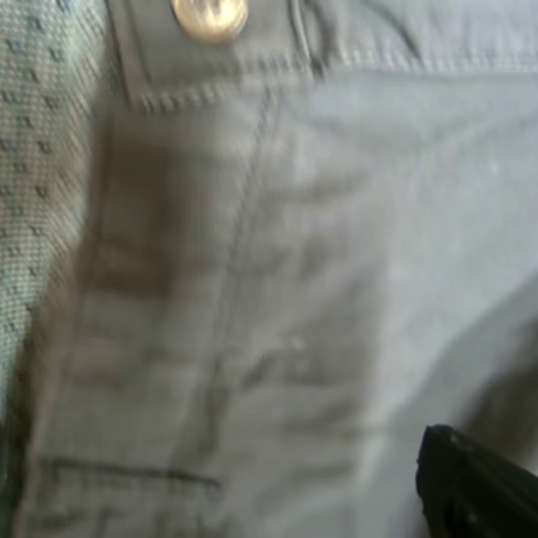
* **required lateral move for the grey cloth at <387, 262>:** Right
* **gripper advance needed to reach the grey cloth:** 5.1 centimetres
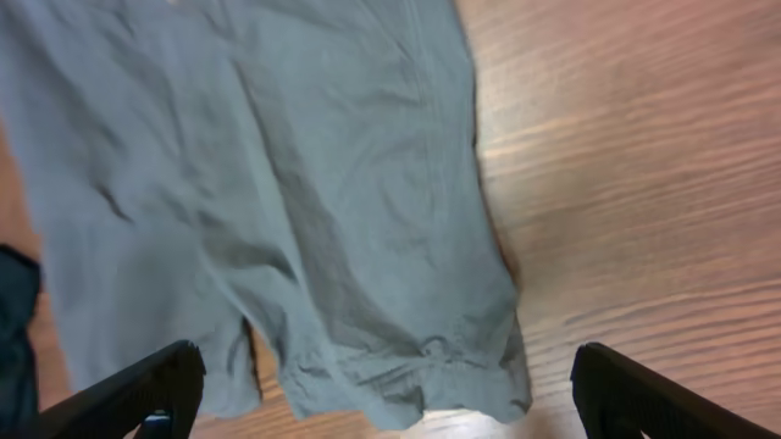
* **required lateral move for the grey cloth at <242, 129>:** Left
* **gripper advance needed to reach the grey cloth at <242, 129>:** 32.9 centimetres
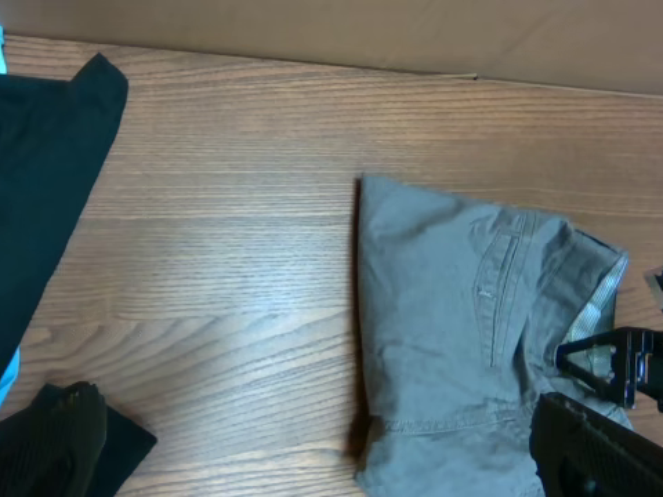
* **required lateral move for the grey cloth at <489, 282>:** Right
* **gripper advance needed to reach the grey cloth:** 32.1 centimetres
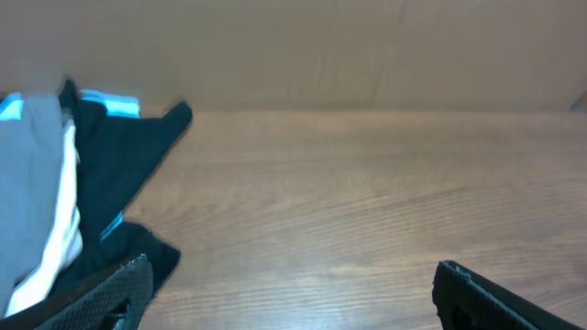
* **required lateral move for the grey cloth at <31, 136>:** Left
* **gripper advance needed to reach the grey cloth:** 27.8 centimetres
